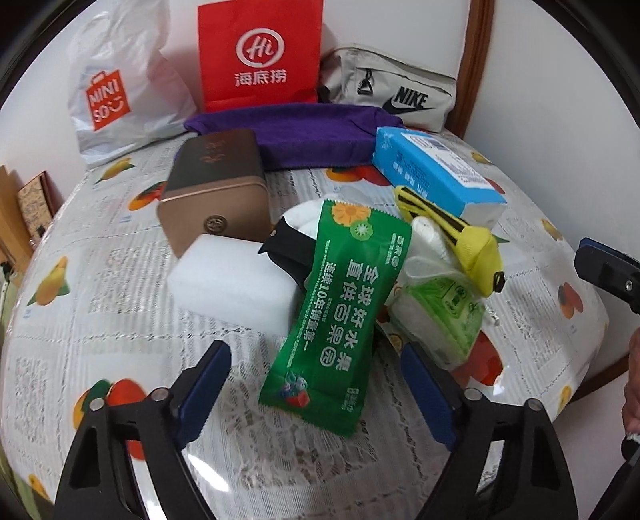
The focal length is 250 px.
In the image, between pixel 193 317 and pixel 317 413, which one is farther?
pixel 193 317

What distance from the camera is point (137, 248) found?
184 millimetres

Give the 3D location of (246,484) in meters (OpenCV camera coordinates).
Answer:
(-0.037, 0.110, 0.092)

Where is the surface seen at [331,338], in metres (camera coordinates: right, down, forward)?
(0.008, 0.031, 0.124)

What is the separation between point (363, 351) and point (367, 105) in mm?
501

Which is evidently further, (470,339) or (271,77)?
(271,77)

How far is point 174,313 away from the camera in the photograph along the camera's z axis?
5.93 inches

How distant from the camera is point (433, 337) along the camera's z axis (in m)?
0.12

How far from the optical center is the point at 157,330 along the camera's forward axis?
14.1 cm

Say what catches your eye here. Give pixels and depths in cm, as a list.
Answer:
- blue tissue pack (436, 172): 19.8 cm
- yellow pouch (464, 240): 12.4 cm
- green-printed plastic bag (444, 320): 11.5 cm
- green snack packet (340, 320): 12.6 cm
- purple towel (312, 132): 35.3 cm
- grey Nike bag (396, 92): 39.0 cm

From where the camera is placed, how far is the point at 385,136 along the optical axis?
0.813 ft

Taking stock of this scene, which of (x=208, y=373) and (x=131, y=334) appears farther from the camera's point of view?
(x=131, y=334)

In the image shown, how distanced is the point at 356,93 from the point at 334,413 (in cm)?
53.6

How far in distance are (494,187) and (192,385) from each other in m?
0.48

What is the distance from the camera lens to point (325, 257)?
130 millimetres

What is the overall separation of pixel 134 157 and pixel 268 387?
433 mm

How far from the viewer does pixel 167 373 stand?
0.408 feet

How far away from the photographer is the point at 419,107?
0.42m
